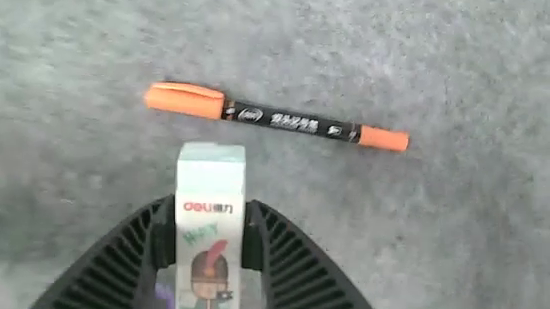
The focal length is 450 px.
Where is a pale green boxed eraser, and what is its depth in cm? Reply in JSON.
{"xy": [211, 189], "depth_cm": 12.5}
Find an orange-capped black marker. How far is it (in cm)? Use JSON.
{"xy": [275, 120], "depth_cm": 23.7}
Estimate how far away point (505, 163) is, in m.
0.240
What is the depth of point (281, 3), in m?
0.252
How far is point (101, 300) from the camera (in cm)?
9.3
